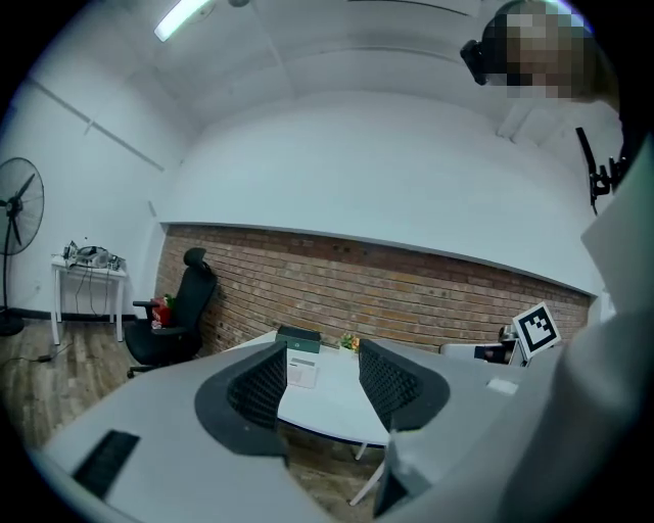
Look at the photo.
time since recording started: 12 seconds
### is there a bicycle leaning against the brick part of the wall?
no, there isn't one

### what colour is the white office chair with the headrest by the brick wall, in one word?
black

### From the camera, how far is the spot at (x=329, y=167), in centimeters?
96.2 centimeters

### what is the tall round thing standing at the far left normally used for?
it's a fan, used to blow air around and cool the room.

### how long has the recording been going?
it's been going for 12 seconds.

